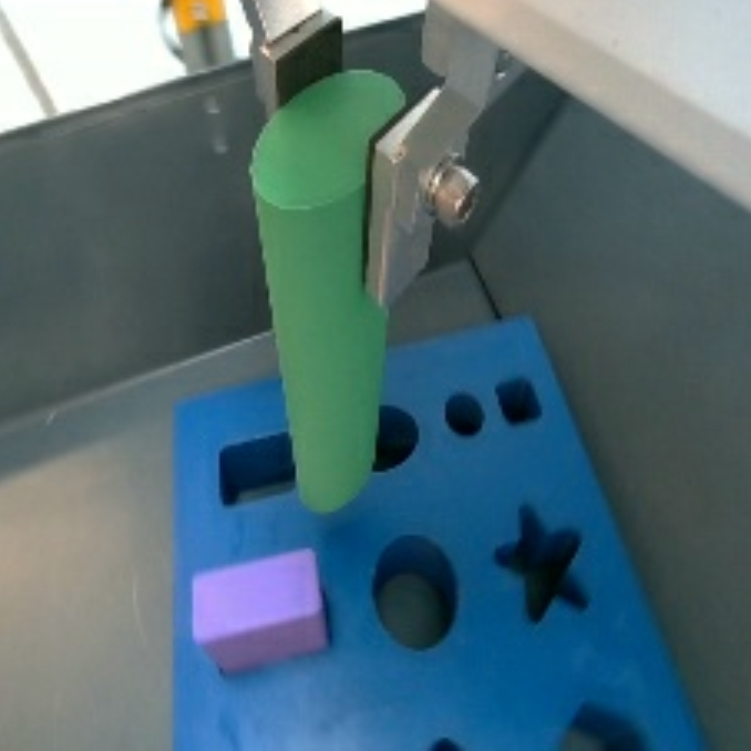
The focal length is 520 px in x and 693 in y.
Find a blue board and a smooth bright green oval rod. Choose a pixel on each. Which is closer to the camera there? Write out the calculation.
Blue board: at (480, 490), depth ≈ 28.1 cm
Smooth bright green oval rod: at (310, 161), depth ≈ 12.8 cm
Comparison: 12.8 < 28.1
Answer: smooth bright green oval rod
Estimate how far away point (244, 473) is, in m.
0.327
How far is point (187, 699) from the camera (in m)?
0.244
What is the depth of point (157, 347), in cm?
38.3
